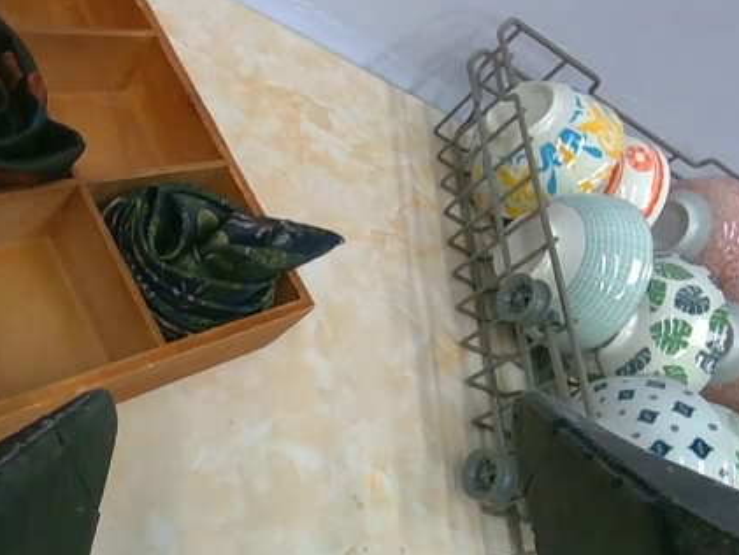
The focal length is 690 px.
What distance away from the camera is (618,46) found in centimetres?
64.3

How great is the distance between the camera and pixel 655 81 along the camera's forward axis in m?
0.680

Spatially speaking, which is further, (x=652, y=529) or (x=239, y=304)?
(x=239, y=304)

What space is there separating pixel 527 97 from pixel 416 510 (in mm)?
313

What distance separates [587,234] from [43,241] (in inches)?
12.56

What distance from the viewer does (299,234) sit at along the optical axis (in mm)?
327

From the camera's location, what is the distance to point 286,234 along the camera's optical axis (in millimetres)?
328

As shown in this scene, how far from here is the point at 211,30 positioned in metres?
0.479

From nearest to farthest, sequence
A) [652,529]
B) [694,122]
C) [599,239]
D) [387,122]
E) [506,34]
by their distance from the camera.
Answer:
[652,529]
[599,239]
[387,122]
[506,34]
[694,122]

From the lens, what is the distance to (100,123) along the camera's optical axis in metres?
0.370

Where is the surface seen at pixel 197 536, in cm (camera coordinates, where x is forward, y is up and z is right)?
(29.3, -11.5, -7.7)

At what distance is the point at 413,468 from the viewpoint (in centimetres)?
39.4

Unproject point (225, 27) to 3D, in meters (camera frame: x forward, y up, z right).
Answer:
(0.492, 0.178, -0.103)

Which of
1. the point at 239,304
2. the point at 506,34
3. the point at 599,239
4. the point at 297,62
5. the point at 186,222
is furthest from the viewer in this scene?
the point at 506,34

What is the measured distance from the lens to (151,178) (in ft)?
1.050

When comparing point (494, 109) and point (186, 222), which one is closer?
point (186, 222)

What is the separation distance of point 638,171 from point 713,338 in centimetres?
14.3

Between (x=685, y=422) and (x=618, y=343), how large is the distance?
0.312ft

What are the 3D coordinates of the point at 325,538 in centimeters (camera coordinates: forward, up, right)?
(33.4, -13.0, -2.2)

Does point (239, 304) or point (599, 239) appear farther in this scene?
point (599, 239)

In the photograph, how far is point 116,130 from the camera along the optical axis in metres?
0.375

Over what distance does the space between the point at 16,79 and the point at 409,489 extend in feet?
0.934

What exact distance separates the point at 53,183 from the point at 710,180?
575 millimetres
